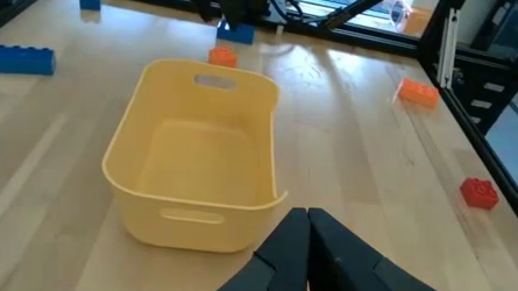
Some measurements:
(1) what's the side-to-side gap from the fingers to the bin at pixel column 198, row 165
Solution: 89 mm to the left
